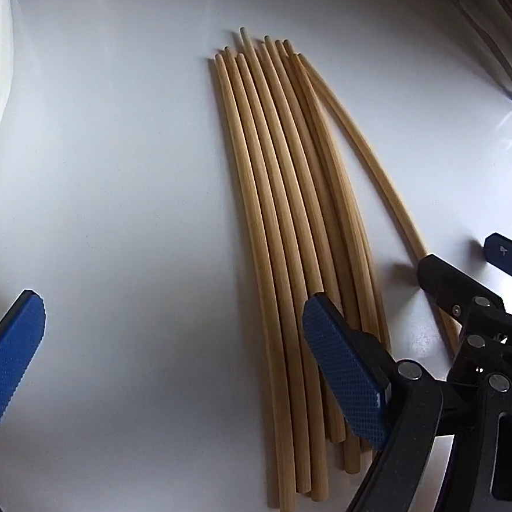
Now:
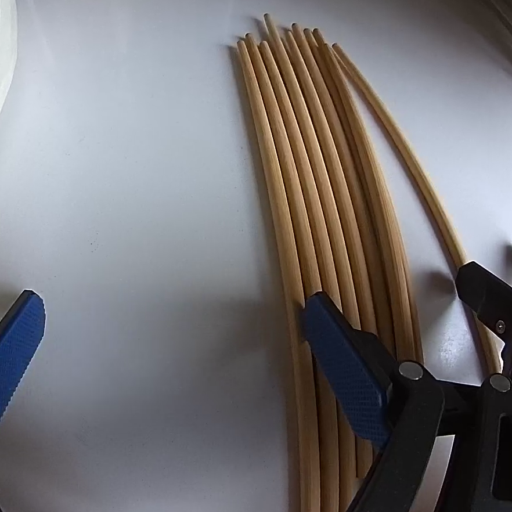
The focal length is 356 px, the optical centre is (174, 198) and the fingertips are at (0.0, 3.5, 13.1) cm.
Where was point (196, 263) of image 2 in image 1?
[179, 262]
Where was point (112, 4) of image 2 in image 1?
[98, 19]
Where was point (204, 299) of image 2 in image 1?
[186, 295]
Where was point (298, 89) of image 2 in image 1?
[270, 98]
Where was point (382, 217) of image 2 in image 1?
[346, 215]
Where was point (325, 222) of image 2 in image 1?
[294, 221]
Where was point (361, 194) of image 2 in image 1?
[327, 194]
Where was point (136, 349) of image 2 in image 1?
[126, 341]
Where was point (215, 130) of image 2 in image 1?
[195, 138]
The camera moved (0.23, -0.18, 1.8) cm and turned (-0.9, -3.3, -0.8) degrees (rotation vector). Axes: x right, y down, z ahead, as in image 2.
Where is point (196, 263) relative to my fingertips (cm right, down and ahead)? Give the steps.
Same point in image 1: (179, 262)
Lens distortion: too large to triangulate
Estimated depth ≈ 13.1 cm
Right of the camera = (x - centre x) · depth / focal length = (196 - 174) · 13.1 / 356 = 0.8 cm
Down from the camera = (y - centre y) · depth / focal length = (263 - 198) · 13.1 / 356 = 2.4 cm
Offset = (right, down, depth) - fingertips = (0.8, 2.4, 13.1) - (0.0, 3.5, 13.1) = (0.8, -1.1, 0.0) cm
Would closing now pinch that exact spot? yes
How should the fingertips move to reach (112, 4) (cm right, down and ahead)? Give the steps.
Same point in image 1: (98, 19)
Lens distortion: too large to triangulate
Estimated depth ≈ 20.4 cm
Right of the camera ≈ -4.0 cm
Down from the camera ≈ -12.6 cm
Offset = (right, down, depth) - fingertips = (-4.0, -12.6, 20.4) - (0.0, 3.5, 13.1) = (-4.0, -16.1, 7.3) cm
Would closing now pinch that exact spot? no
